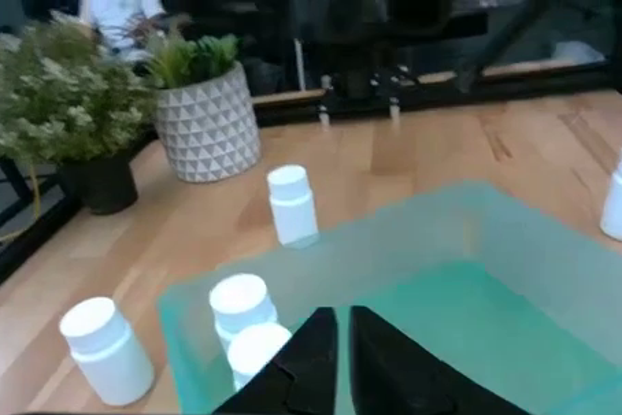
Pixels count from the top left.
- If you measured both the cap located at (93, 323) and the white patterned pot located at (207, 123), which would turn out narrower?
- The cap.
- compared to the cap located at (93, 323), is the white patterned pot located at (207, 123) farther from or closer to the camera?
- Farther.
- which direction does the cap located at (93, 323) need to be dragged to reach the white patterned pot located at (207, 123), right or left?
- Right.
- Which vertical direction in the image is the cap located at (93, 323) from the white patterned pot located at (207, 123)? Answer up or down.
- Down.
